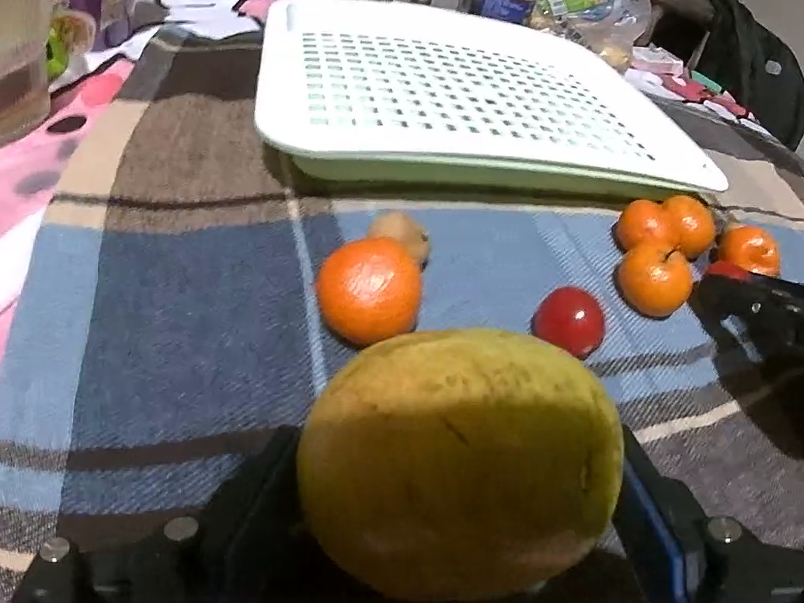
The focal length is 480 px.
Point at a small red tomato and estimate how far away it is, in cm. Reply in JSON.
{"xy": [568, 318], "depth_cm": 18.2}
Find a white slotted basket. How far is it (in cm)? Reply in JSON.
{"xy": [370, 91], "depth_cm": 28.7}
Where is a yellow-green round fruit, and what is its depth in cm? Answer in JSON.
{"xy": [460, 462], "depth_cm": 8.1}
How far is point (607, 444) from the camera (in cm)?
9.1
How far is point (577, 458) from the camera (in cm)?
8.6
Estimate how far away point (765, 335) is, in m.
0.252
